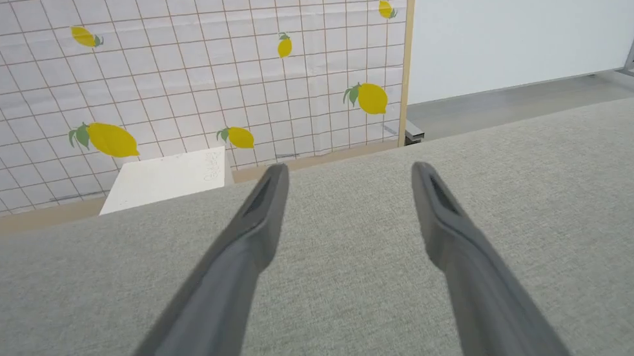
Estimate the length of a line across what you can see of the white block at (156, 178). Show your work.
True size ≈ 23.0 cm
Opposite edges: (111, 189), (226, 162)
Apparent size = sqrt((226 - 111)^2 + (189 - 162)^2) = 118 px
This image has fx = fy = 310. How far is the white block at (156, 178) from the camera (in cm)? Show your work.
Depth = focal length * true size / apparent size = 310 * 23.0 / 118 = 60.4 cm
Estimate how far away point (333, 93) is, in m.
0.77
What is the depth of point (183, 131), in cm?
69.7
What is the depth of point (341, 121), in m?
0.81
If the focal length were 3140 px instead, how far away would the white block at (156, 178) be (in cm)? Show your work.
Depth = focal length * true size / apparent size = 3140 * 23.0 / 118 = 612.0 cm
